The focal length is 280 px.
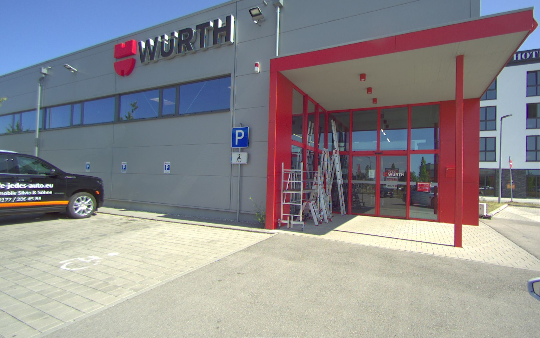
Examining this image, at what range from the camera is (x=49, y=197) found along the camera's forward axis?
26.4 ft

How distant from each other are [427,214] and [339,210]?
146 inches

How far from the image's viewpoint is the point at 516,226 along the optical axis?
859 cm

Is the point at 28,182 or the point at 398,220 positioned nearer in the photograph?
the point at 28,182

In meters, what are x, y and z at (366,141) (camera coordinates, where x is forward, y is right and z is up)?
(10.76, 3.66, 1.11)

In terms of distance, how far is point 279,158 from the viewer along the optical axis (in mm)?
7583

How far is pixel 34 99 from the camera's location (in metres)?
14.5

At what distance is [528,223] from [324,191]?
686cm

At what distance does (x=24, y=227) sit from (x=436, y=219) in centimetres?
1210

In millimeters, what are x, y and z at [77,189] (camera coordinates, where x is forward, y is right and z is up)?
(9157, -6445, -573)

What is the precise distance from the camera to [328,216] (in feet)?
29.4

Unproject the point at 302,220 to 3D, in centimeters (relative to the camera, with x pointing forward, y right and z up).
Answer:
(850, 92, -147)

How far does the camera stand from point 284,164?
7932mm

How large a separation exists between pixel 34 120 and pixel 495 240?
19171mm

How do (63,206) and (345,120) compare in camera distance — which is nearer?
(63,206)

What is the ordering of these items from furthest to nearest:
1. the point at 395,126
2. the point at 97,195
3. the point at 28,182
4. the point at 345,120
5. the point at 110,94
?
the point at 395,126 > the point at 345,120 > the point at 110,94 > the point at 97,195 > the point at 28,182

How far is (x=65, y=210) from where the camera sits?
847 centimetres

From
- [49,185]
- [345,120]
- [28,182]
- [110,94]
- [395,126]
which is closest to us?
[28,182]

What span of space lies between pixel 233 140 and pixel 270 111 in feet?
5.85

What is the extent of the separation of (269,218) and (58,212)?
759 centimetres

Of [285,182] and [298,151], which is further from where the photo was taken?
[298,151]

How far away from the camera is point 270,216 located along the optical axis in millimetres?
7190

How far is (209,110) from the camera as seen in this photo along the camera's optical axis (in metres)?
9.03
